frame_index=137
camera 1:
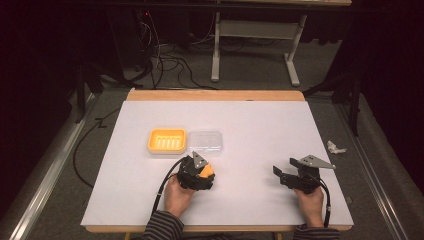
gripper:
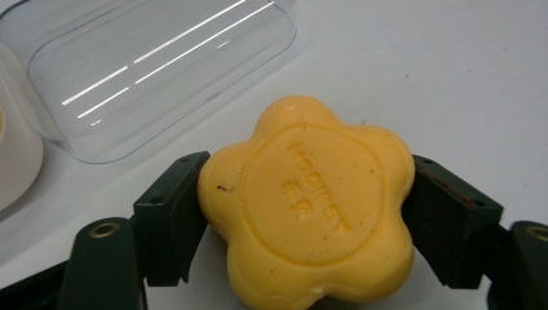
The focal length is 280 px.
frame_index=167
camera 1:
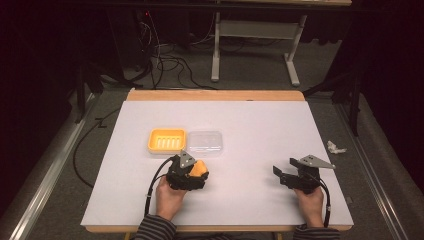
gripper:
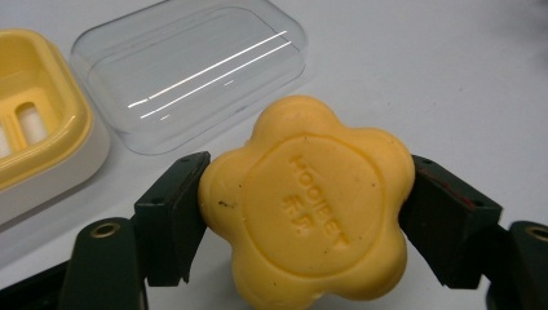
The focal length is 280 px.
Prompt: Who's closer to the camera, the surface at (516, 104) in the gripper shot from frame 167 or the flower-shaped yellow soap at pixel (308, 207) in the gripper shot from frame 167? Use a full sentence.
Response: Pretty sure it's the flower-shaped yellow soap at pixel (308, 207) in the gripper shot from frame 167.

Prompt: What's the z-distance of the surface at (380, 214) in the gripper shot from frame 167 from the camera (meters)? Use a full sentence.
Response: The surface at (380, 214) in the gripper shot from frame 167 sits about 0.076m away.

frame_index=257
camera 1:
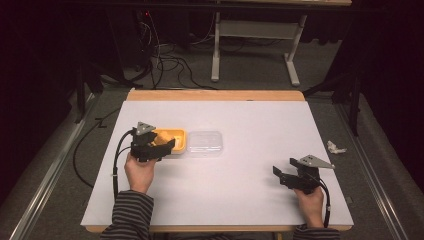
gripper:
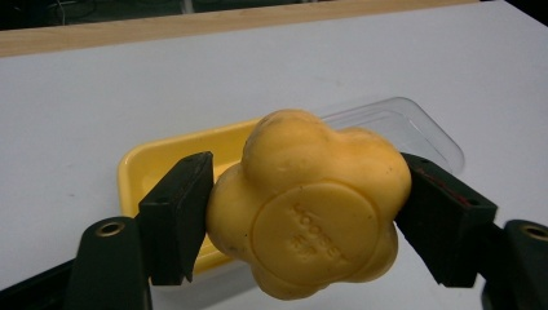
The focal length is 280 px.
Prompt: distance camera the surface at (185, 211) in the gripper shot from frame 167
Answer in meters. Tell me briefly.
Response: It's roughly 0.079m from the lens.

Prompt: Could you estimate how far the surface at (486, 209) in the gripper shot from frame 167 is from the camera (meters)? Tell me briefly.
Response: It's roughly 0.072m from the lens.

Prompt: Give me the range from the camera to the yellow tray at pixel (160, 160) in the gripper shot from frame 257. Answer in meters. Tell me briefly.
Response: Its depth is about 0.304m.

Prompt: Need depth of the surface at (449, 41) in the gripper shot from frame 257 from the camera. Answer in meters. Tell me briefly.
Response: It's 0.528m away.

